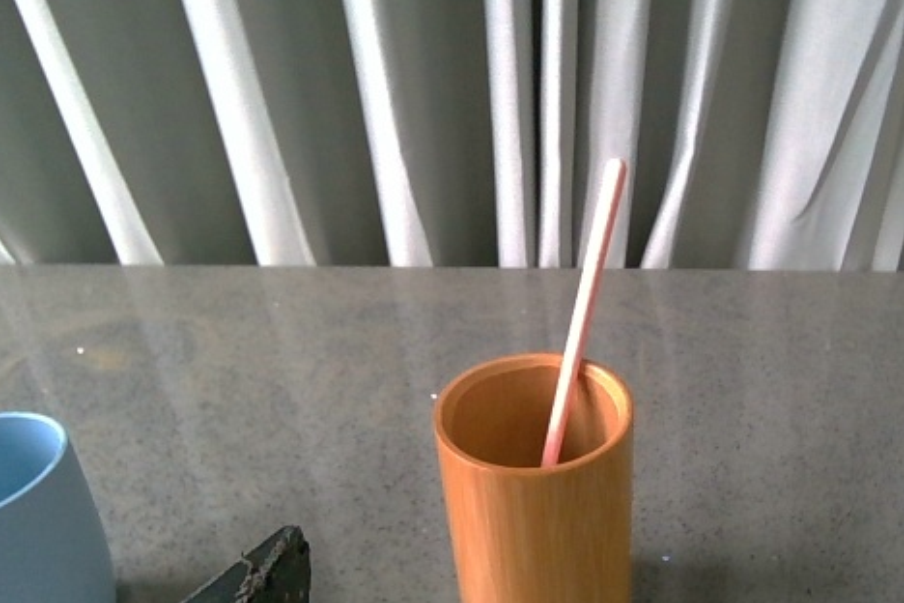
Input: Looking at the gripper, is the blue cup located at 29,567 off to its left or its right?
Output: left
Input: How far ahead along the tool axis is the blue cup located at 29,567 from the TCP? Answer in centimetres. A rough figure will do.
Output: 16
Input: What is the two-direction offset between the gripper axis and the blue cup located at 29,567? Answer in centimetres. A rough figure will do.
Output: left 23, then down 16
